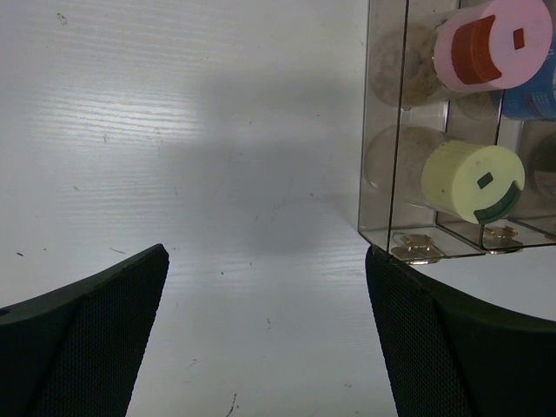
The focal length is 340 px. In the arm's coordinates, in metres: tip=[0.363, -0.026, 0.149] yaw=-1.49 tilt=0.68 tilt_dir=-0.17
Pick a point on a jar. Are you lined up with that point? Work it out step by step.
Jar: pixel (456, 177)
Spot straight below the gripper: (238, 195)
Gap right in the image ≈ 0.113 m
Gap up in the image ≈ 0.026 m
Image right, in the arm's axes = (cos(yaw), sin(yaw)) = (cos(-1.49), sin(-1.49)) = (0.081, -0.997)
Image up, in the arm's axes = (-sin(yaw), cos(yaw)) = (0.997, 0.081)
Move = gap right * image right + gap up * image up = 0.113 * (0.081, -0.997) + 0.026 * (0.997, 0.081) = (0.035, -0.111) m
New position = tip + move = (0.363, -0.026) + (0.035, -0.111) = (0.398, -0.137) m
Length of the move = sqrt(0.035^2 + (-0.111)^2) = 0.116 m
Lined up (within 0.02 m)? 0.116 >= 0.02, so no
